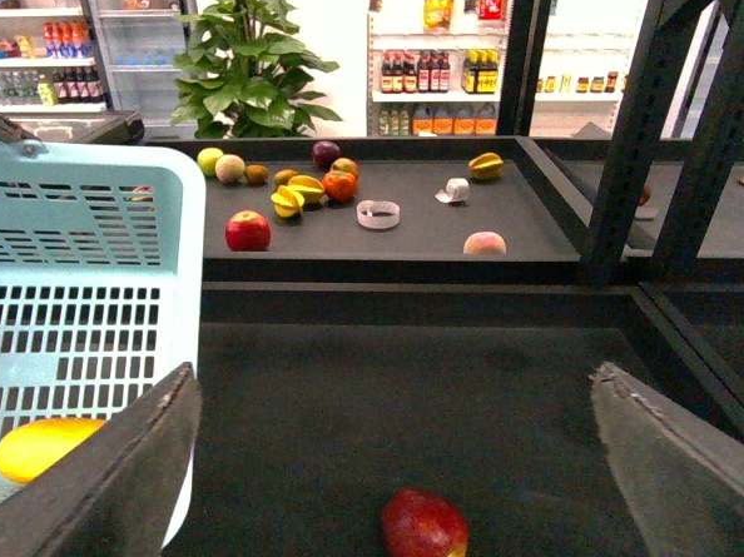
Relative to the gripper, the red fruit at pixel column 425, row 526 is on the right.
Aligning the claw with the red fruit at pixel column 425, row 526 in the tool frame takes 2.7 inches right and 15.1 inches down.
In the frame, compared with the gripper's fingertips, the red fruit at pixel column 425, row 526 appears lower.
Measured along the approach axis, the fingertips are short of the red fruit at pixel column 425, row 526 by 8.1 inches.
